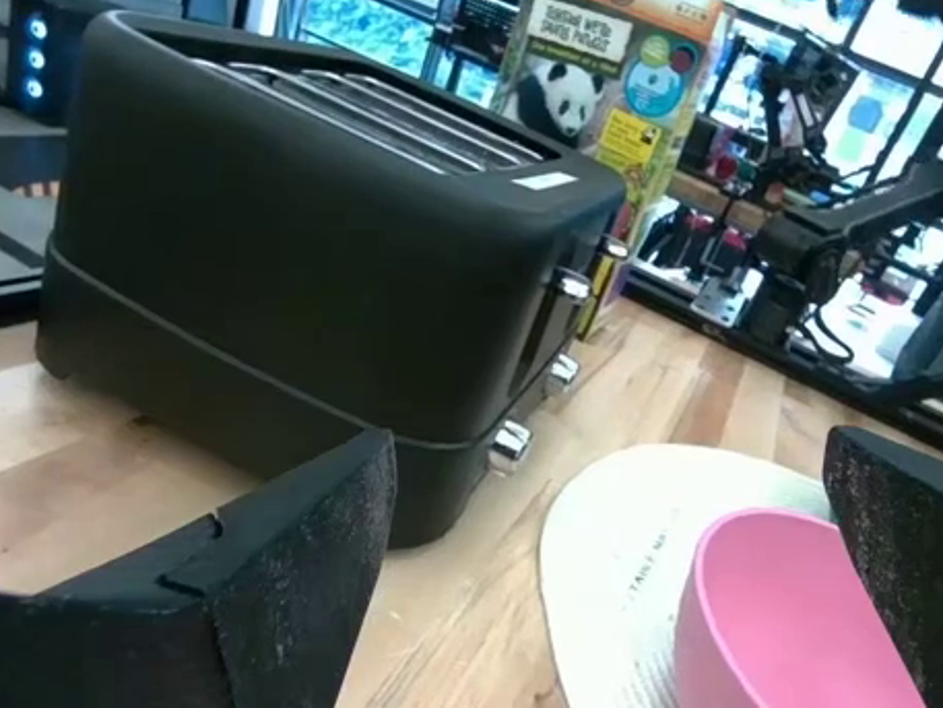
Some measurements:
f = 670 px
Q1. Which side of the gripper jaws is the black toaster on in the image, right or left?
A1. left

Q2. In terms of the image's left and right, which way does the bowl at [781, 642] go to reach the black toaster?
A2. left

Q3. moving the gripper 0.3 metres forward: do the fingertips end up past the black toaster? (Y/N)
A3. Y

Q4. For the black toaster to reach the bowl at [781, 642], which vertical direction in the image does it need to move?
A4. down

